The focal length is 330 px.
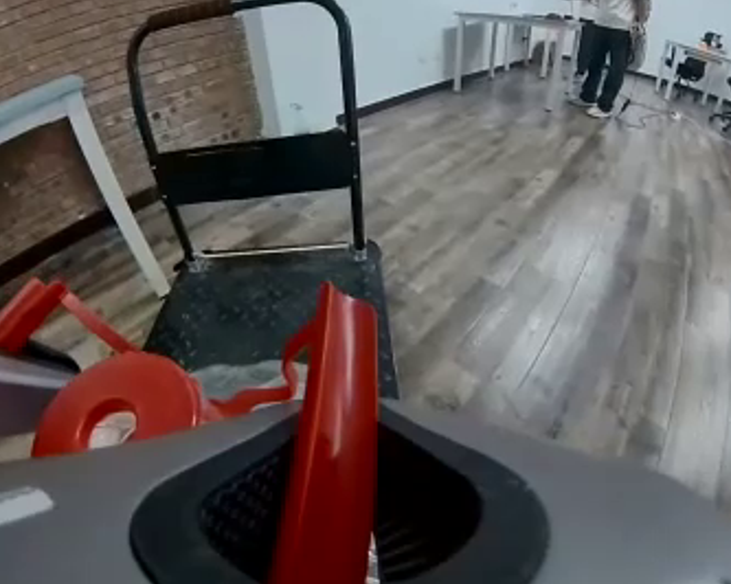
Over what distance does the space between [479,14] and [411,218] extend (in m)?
2.295

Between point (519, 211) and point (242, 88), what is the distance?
5.101 ft

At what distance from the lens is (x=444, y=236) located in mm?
1214

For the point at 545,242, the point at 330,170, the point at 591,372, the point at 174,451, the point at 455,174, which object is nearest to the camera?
the point at 174,451

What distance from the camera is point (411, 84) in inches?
95.18

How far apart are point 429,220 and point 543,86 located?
2.952 meters

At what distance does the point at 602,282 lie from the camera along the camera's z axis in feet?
3.311

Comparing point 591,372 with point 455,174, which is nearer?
point 591,372

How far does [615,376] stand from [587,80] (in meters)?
2.797

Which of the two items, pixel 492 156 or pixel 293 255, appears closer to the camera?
pixel 293 255

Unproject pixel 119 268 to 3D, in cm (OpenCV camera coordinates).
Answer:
(-100.0, -6.5, 114.4)

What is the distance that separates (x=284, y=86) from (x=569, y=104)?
2605mm

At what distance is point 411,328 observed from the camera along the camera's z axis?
36.92 inches

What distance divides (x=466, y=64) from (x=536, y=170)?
82.81 inches

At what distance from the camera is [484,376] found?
825mm

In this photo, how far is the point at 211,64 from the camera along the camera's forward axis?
1317mm

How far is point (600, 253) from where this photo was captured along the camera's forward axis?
1.105 metres

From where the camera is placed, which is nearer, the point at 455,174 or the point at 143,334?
the point at 143,334

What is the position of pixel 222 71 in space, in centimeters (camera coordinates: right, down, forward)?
(-74.4, -113.2, 137.7)

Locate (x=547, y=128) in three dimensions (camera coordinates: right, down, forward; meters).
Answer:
(1.325, -1.124, 2.008)

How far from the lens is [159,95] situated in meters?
1.220

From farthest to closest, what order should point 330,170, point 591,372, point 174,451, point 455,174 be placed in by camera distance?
point 455,174
point 591,372
point 330,170
point 174,451

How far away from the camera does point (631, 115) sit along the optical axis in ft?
7.535
